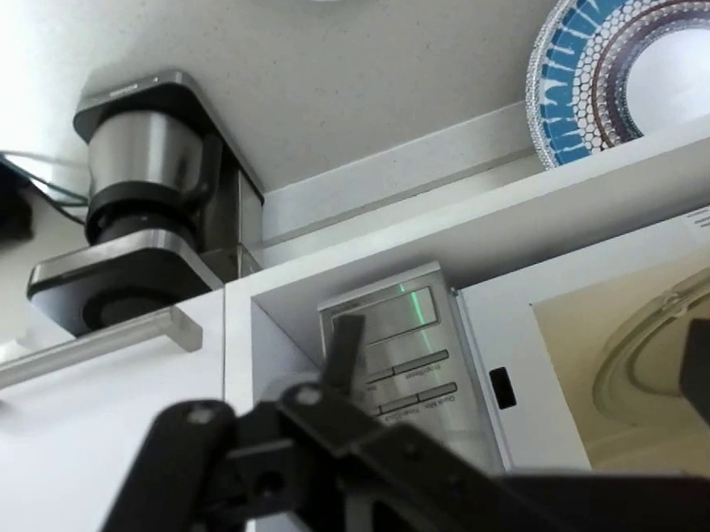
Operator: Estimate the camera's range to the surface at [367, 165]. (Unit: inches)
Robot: Around 39.8 in.
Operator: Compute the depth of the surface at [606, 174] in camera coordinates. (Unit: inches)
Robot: Around 14.4 in.
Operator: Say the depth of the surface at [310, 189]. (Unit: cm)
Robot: Around 102.3 cm.
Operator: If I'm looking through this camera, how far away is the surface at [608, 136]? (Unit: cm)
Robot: Around 76.9 cm.
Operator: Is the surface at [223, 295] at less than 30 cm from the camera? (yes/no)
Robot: No.
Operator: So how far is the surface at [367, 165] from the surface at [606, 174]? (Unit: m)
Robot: Around 0.668 m.
